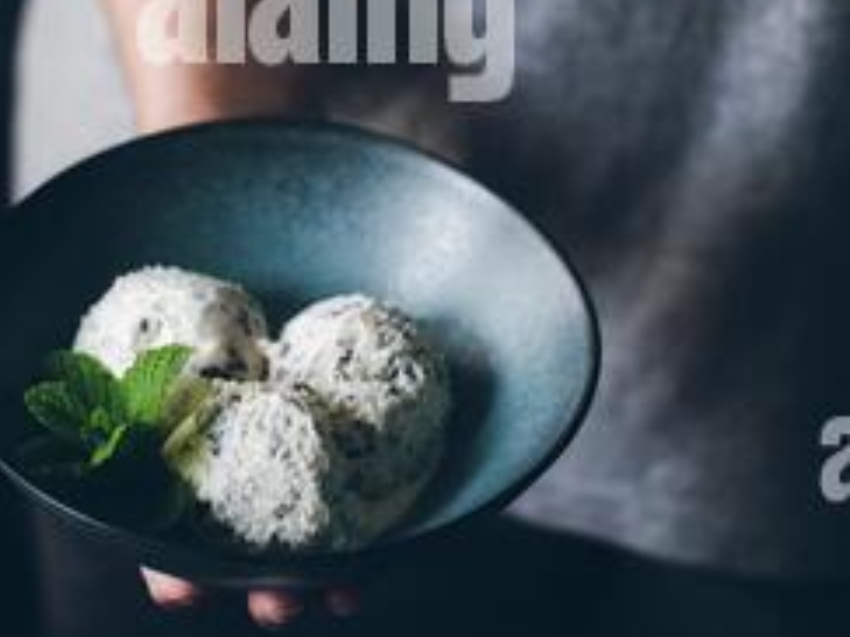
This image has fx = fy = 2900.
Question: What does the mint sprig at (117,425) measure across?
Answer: Roughly 0.041 m.

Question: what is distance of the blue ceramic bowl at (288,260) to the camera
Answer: Estimated at 0.888 m.

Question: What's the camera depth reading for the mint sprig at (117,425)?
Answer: 0.798 m, roughly.

